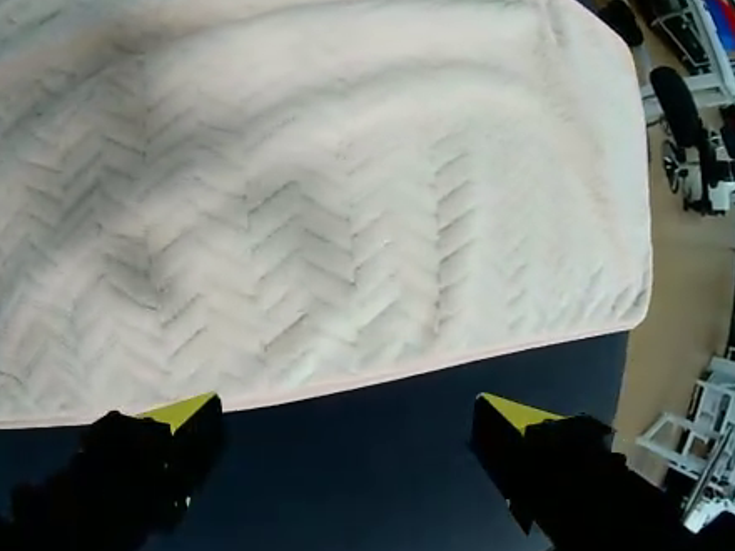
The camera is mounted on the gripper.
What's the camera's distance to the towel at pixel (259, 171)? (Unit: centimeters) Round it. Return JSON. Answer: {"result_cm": 16}
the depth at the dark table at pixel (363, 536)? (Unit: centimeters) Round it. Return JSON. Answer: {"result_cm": 21}
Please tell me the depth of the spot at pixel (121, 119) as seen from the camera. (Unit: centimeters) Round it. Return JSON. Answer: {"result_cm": 13}
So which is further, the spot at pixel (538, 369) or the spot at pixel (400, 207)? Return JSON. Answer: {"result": "spot at pixel (538, 369)"}
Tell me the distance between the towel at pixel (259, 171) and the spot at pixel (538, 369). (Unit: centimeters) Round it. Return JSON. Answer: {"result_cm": 23}
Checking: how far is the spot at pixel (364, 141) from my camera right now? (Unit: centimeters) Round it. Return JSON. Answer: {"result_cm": 18}
